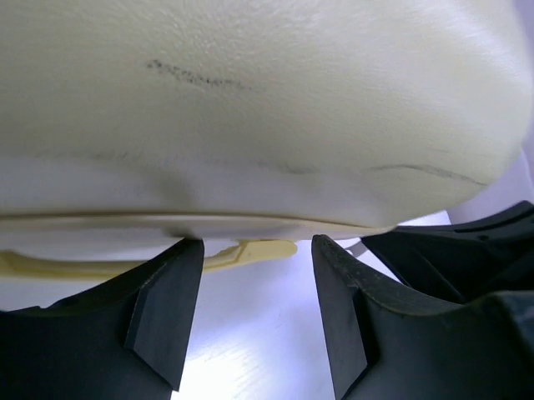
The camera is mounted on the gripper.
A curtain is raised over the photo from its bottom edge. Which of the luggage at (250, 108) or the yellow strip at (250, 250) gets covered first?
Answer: the yellow strip
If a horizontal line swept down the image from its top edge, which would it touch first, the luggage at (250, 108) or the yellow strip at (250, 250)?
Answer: the luggage
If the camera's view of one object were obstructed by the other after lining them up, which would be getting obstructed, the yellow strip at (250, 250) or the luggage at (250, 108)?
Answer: the yellow strip
